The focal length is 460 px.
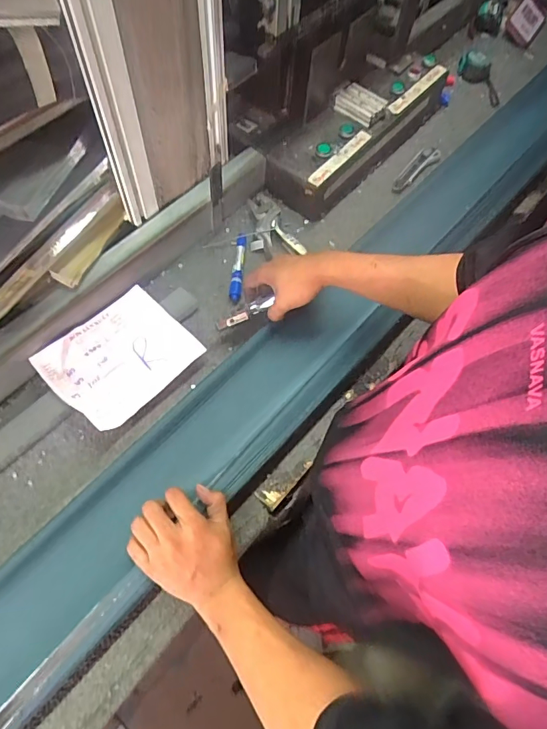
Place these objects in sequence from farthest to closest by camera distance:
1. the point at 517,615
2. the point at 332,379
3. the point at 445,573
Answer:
the point at 332,379
the point at 445,573
the point at 517,615

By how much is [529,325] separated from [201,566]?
1.431 feet

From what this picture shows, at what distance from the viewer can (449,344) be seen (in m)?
0.33

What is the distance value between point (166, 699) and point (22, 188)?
133.9cm

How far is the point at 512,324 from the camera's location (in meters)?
0.28

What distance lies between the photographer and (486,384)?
0.932 ft

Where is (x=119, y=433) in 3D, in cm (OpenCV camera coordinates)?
(-21.5, 9.7, 64.9)

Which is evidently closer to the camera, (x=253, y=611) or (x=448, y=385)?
(x=448, y=385)

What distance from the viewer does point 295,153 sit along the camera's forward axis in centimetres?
81.5

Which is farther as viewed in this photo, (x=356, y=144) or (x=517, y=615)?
(x=356, y=144)

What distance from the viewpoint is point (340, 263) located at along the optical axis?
613mm

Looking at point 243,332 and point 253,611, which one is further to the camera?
point 243,332

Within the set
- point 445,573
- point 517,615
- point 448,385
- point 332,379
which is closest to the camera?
point 517,615

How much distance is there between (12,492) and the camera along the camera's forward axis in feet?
2.02

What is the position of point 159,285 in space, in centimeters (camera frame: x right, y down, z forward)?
(-18.8, -13.1, 76.9)

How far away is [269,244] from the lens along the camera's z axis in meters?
0.81

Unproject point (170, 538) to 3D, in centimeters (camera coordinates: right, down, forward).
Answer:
(-11.8, 19.8, 52.9)

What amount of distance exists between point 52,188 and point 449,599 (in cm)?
57.3

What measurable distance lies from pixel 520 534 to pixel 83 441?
1.889ft

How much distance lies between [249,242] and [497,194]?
1.497 ft

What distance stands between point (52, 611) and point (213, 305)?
469 mm

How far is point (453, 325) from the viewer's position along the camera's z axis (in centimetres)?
33.9

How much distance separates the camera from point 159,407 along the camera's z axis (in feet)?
2.21
